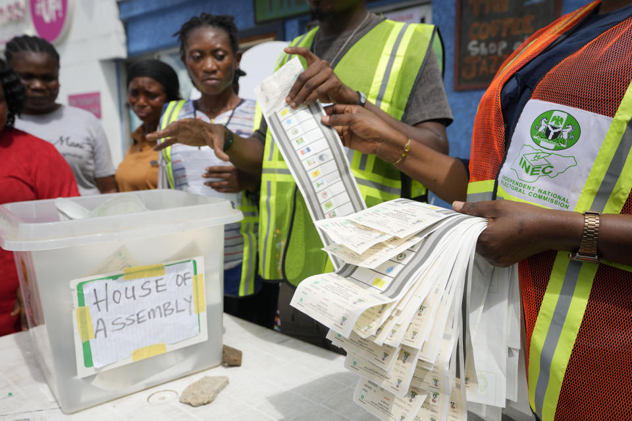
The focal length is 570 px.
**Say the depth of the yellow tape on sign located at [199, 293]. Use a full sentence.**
Measured from the camera, the yellow tape on sign located at [199, 293] is 44 inches away.

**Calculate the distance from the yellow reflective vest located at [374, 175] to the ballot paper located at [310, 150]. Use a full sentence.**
The estimated distance from the ballot paper located at [310, 150] to the yellow reflective vest located at [374, 175] is 7 inches.

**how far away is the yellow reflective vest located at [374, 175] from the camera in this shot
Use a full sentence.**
The yellow reflective vest located at [374, 175] appears at a camera distance of 51 inches.

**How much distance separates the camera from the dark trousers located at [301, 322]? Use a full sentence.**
By my estimate, the dark trousers located at [301, 322] are 54 inches from the camera.

